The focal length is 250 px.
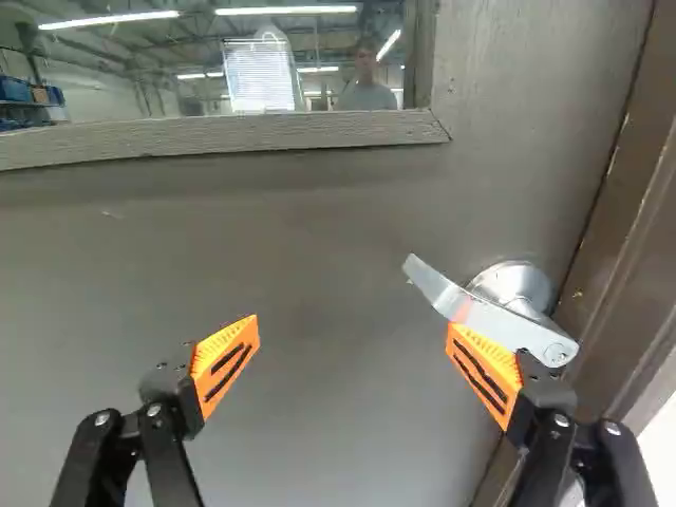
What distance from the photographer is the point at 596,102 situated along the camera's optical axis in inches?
7.66

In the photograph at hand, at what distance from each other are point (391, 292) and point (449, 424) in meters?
0.235

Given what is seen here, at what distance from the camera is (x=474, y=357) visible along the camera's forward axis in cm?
14.3

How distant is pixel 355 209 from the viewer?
219mm

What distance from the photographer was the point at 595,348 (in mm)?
240

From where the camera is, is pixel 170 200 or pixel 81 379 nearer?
pixel 170 200

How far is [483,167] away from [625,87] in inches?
4.91

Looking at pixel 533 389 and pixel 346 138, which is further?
pixel 346 138

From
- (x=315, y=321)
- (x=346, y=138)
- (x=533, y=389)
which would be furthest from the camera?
(x=315, y=321)

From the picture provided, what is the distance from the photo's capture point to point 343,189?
0.212m

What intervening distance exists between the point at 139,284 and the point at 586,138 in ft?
1.361

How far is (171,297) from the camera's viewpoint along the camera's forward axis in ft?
0.791

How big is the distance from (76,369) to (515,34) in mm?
518

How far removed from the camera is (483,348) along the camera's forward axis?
0.454 ft

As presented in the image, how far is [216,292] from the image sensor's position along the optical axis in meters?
0.241

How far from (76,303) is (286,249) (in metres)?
0.217

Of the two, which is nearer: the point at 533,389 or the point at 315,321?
the point at 533,389

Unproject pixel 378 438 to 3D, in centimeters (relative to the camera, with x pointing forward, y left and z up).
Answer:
(34.8, -4.4, -24.2)

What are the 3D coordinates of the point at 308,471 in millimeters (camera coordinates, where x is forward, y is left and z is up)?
(366, 56, -303)

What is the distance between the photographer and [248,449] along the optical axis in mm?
338

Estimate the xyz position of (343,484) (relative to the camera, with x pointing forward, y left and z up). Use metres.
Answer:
(0.386, 0.005, -0.340)

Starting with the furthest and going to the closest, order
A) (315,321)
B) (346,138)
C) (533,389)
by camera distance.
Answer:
(315,321), (346,138), (533,389)

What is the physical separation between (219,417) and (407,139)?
1.210 ft
